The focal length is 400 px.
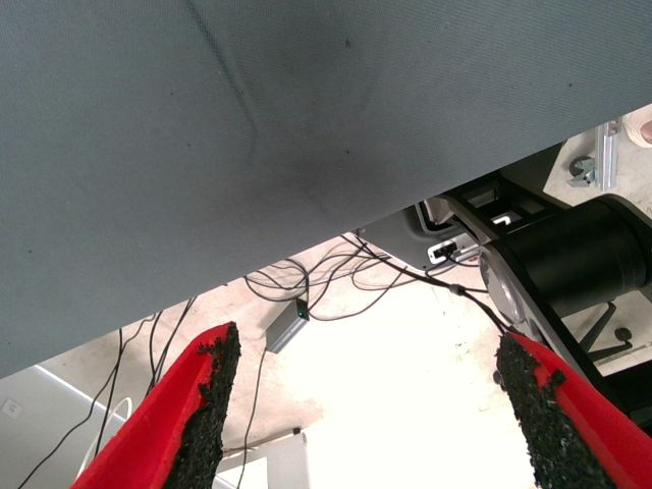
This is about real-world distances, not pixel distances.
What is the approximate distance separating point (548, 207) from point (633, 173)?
3.360ft

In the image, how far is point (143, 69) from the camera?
0.147 meters

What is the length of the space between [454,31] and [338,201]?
0.286ft

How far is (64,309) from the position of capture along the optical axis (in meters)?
0.206

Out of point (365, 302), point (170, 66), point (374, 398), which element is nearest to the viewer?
point (170, 66)

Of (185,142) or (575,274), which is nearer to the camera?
(185,142)

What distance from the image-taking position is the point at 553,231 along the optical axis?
1.546 ft

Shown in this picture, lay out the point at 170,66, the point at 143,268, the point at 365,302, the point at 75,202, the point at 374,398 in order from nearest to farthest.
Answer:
the point at 170,66 → the point at 75,202 → the point at 143,268 → the point at 365,302 → the point at 374,398

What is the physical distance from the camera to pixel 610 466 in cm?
6.0

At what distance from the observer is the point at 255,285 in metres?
1.339

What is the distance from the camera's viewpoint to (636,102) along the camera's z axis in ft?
0.623

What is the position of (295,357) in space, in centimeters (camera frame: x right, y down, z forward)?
(-14.6, 43.1, 157.3)

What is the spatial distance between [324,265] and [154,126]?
118.5cm

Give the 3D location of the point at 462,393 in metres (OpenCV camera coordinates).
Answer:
(0.624, 0.702, 1.904)

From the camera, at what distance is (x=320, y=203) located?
193 millimetres

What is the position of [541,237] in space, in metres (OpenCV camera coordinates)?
(0.250, -0.013, 0.472)

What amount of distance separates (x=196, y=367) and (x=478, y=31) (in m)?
0.163

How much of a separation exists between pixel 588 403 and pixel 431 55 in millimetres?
142

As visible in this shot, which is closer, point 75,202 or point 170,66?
point 170,66

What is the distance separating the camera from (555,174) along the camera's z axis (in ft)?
4.040

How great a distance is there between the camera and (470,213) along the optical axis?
2.135 ft

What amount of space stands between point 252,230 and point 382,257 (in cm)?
80.2
